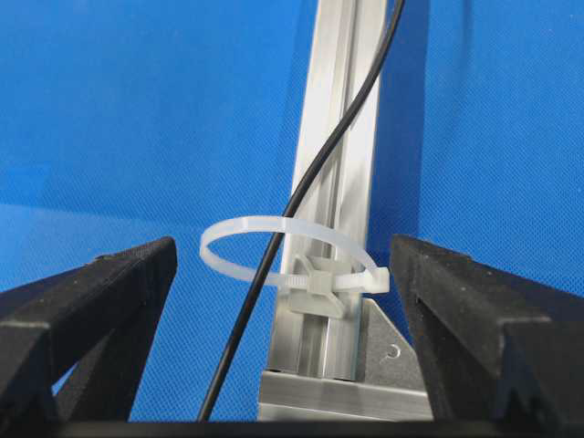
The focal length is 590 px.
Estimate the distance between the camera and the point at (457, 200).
245mm

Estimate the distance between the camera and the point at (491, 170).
250mm

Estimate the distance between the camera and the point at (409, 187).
248mm

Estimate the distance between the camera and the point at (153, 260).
137mm

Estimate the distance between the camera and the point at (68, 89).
271mm

